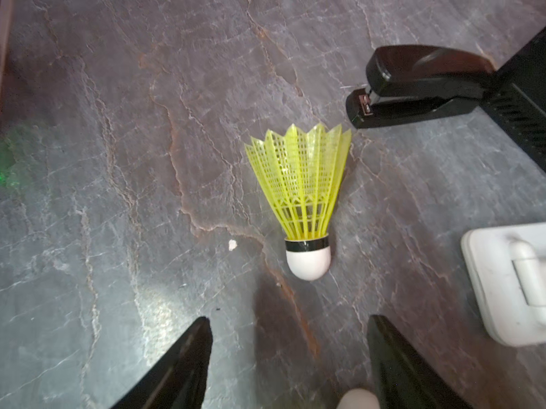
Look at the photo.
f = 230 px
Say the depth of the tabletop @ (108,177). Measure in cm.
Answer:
16.6 cm
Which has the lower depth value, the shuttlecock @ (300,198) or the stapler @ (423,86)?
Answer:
The shuttlecock
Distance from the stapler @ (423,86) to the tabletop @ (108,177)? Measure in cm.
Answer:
22.0 cm
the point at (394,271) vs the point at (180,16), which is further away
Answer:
The point at (180,16)
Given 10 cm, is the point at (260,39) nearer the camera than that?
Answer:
No
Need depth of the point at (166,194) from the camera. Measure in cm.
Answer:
16.3 cm
